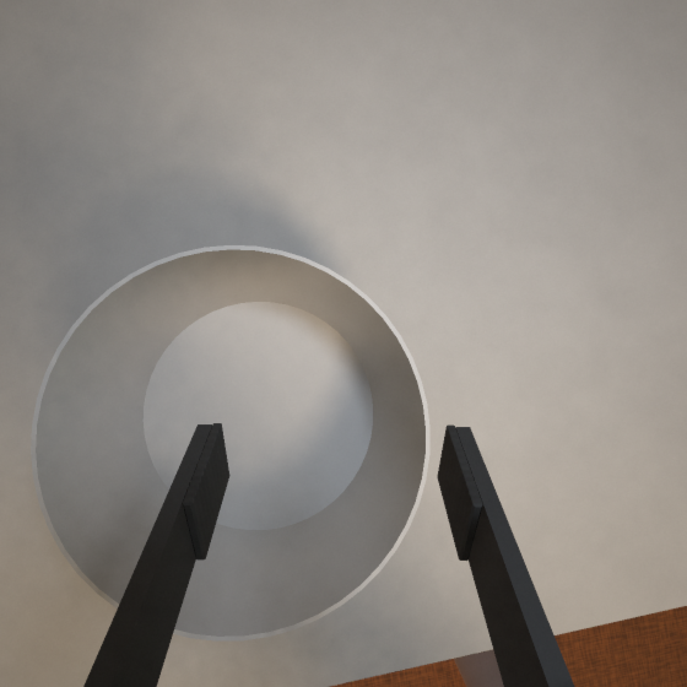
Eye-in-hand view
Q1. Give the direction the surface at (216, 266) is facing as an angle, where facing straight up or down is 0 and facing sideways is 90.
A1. around 83 deg

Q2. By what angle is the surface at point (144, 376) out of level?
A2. around 78 deg

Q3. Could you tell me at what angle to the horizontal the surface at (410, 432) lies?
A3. around 83 deg

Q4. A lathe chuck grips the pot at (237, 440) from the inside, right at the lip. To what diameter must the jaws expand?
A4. around 22.0cm

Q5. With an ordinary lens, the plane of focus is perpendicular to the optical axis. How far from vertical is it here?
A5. around 86 deg

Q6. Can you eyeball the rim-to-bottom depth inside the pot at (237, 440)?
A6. around 10.8cm

